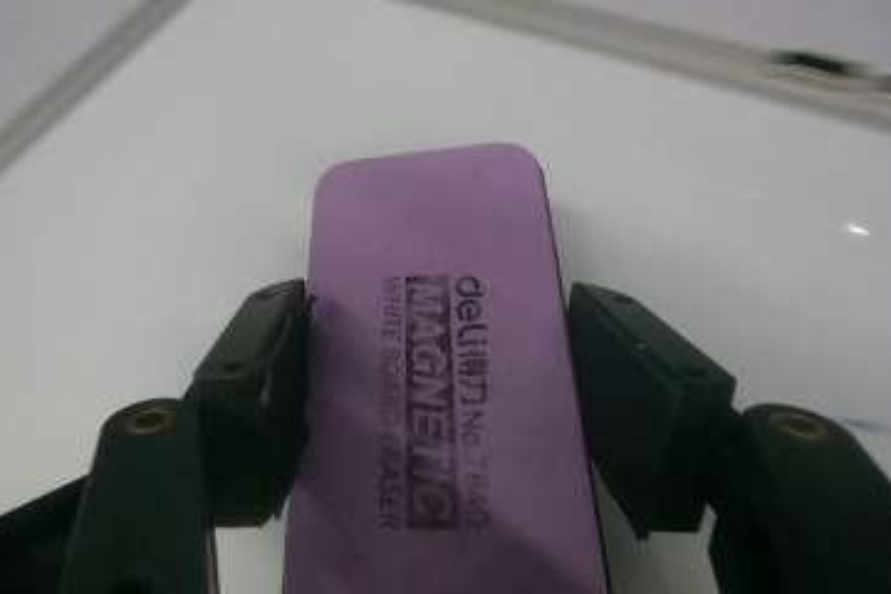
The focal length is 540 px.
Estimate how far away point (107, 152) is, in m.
0.184
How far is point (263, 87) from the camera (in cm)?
18.5
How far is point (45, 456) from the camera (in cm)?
13.6
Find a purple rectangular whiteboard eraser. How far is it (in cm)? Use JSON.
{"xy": [444, 498], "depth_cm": 7.8}
